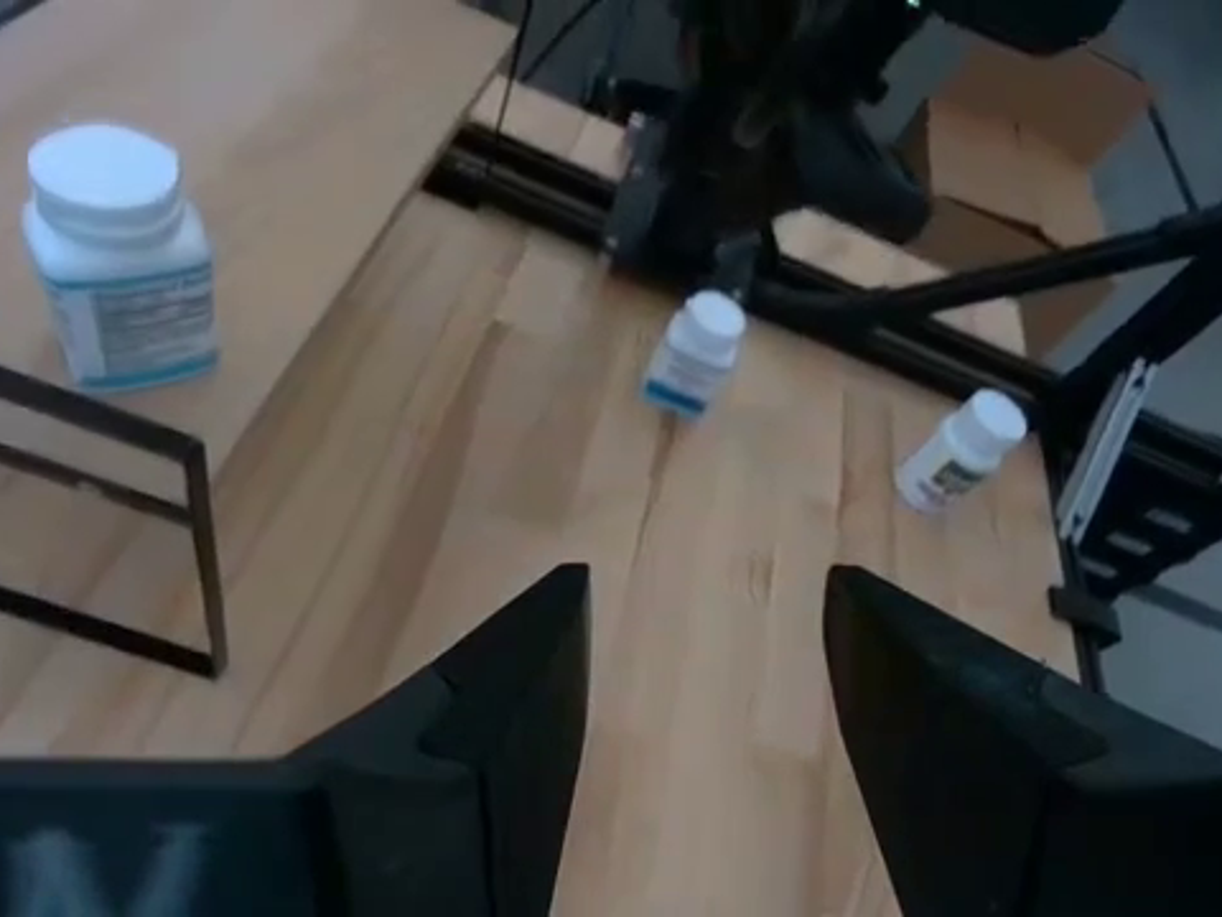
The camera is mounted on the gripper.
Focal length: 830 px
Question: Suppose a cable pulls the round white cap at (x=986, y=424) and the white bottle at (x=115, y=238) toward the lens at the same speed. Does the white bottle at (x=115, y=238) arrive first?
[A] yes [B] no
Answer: A

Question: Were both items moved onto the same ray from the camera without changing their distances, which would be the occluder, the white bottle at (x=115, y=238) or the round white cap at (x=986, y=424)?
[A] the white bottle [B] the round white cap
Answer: A

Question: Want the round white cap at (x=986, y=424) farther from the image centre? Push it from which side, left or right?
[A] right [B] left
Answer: B

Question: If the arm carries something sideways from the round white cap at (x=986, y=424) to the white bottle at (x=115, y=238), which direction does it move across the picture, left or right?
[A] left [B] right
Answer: A

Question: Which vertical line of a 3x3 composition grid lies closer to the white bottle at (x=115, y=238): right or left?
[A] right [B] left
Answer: B

